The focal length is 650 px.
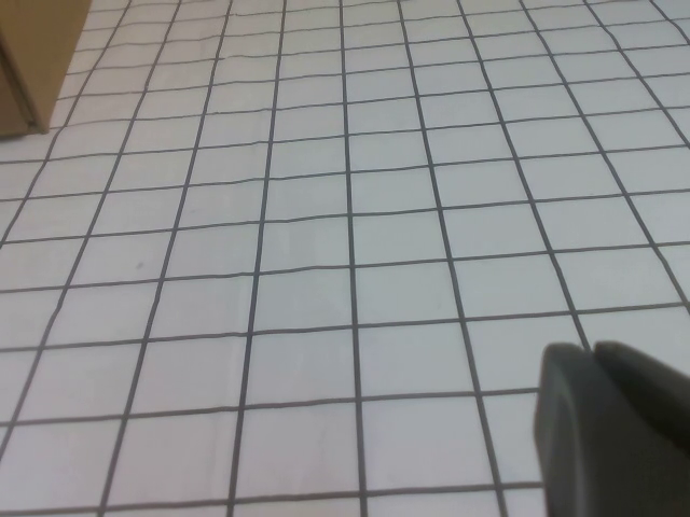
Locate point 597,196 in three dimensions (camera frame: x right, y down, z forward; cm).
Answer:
(13.5, -3.6, 33.9)

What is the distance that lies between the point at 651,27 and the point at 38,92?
0.42 m

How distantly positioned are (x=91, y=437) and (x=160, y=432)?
0.091 feet

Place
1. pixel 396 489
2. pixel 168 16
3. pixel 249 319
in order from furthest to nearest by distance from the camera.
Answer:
pixel 168 16
pixel 249 319
pixel 396 489

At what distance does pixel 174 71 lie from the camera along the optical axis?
484 mm

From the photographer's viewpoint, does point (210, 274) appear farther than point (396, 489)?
Yes

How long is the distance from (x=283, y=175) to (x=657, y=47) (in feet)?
0.90

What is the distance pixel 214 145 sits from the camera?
0.41 metres

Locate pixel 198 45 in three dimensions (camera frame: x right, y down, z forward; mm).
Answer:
(-107, -172, 511)

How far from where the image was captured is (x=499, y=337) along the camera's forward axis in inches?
10.93

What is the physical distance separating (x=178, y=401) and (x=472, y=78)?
0.29m

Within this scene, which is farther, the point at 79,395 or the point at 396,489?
the point at 79,395

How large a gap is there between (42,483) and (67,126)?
10.57 inches

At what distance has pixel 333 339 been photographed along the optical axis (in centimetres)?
28.5

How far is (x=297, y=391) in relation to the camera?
267 mm

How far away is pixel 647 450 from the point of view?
7.7 centimetres

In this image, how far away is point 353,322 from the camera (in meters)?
0.29

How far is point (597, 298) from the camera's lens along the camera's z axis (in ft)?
0.95

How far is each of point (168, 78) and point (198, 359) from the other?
269mm

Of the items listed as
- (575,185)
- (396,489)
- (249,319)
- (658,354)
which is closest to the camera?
(396,489)

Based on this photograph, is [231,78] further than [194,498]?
Yes

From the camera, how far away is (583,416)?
0.285 ft

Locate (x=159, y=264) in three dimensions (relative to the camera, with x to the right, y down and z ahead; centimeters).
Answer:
(-9.0, -0.1, 33.2)
